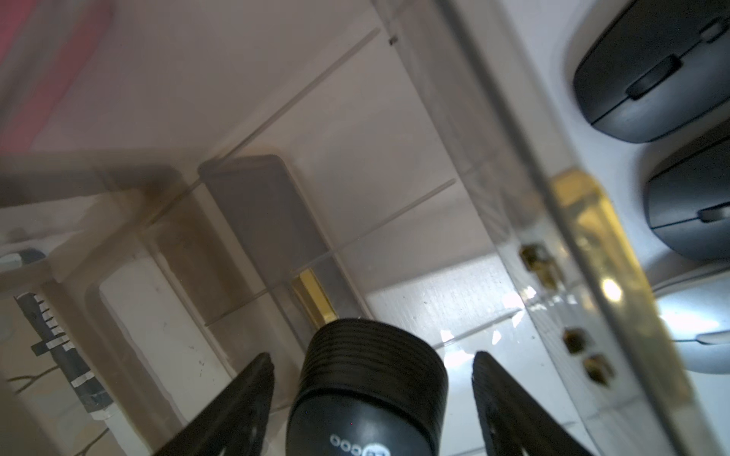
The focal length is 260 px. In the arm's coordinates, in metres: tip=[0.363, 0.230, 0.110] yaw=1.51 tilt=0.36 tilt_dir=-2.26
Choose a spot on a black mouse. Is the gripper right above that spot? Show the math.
Black mouse: pixel (652, 73)
Going straight down, the gripper lands at: (409, 264)
Gap right in the image ≈ 0.104 m
Gap up in the image ≈ 0.105 m
Image right, in the arm's axes = (cos(yaw), sin(yaw)) = (cos(1.51), sin(1.51)) = (0.061, 0.998)
Image up, in the arm's axes = (-sin(yaw), cos(yaw)) = (-0.998, 0.061)
Move = gap right · image right + gap up · image up = 0.104 · (0.061, 0.998) + 0.105 · (-0.998, 0.061) = (-0.098, 0.110) m
New position = tip + move = (0.363, 0.230) + (-0.098, 0.110) = (0.265, 0.340) m
Length of the move = √((-0.098)² + 0.110²) = 0.147 m
Lined up (within 0.02 m)? 0.147 ≥ 0.02, so no
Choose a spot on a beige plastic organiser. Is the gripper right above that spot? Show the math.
Beige plastic organiser: pixel (396, 198)
Going straight down, the gripper lands at: (409, 264)
Gap right in the image ≈ -0.011 m
Gap up in the image ≈ 0.044 m
Image right, in the arm's axes = (cos(yaw), sin(yaw)) = (cos(1.51), sin(1.51)) = (0.061, 0.998)
Image up, in the arm's axes = (-sin(yaw), cos(yaw)) = (-0.998, 0.061)
Move = gap right · image right + gap up · image up = -0.011 · (0.061, 0.998) + 0.044 · (-0.998, 0.061) = (-0.045, -0.008) m
New position = tip + move = (0.363, 0.230) + (-0.045, -0.008) = (0.318, 0.222) m
Length of the move = √((-0.045)² + (-0.008)²) = 0.046 m
Lined up (within 0.02 m)? 0.046 ≥ 0.02, so no
